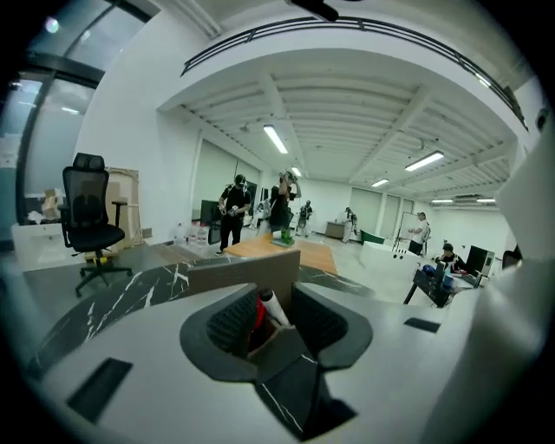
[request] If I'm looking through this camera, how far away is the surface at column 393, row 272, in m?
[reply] That's 2.700 meters.
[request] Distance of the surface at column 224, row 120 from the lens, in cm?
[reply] Looks like 243.9 centimeters.
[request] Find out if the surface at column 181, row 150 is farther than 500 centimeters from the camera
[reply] no
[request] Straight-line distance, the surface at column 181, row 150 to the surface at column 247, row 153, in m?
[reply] Looks like 2.514 meters.
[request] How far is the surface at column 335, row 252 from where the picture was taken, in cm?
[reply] About 403.0 centimeters.
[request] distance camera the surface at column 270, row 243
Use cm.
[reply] 166.8 centimeters, roughly.
